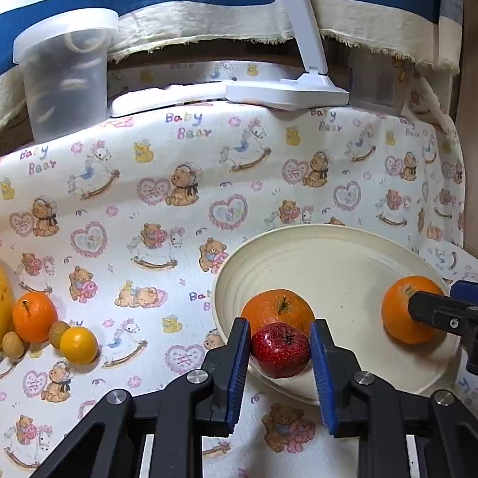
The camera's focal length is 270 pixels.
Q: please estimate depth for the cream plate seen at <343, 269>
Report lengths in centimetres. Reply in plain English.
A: Looking through the camera, the cream plate seen at <343, 269> is about 25 centimetres away.
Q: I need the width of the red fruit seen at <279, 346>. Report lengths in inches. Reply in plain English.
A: Edge to edge, the red fruit seen at <279, 346> spans 1 inch.
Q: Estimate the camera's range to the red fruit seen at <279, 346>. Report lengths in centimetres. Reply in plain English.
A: Relative to the camera, the red fruit seen at <279, 346> sits at a depth of 11 centimetres.
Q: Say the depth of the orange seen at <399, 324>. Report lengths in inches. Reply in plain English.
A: The distance between the lens and the orange seen at <399, 324> is 7 inches.
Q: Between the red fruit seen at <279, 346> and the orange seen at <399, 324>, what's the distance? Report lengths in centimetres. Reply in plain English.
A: From the red fruit seen at <279, 346> to the orange seen at <399, 324> it is 11 centimetres.
